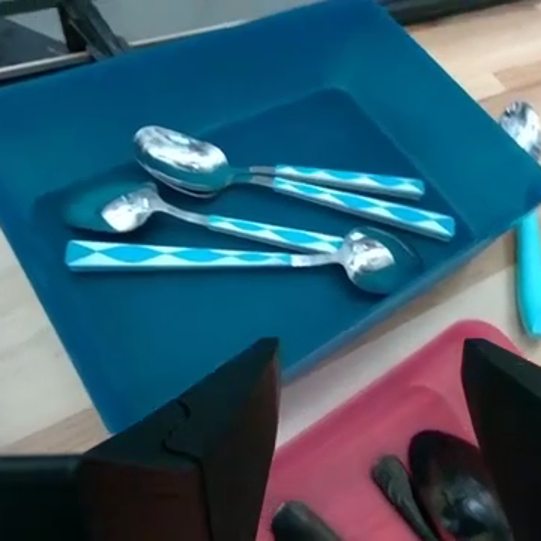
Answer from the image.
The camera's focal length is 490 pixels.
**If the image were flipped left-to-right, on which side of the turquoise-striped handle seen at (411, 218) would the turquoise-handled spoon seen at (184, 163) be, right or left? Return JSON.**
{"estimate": "right"}

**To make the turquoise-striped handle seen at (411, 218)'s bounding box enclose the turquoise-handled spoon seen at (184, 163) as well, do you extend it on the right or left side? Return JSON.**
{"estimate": "left"}

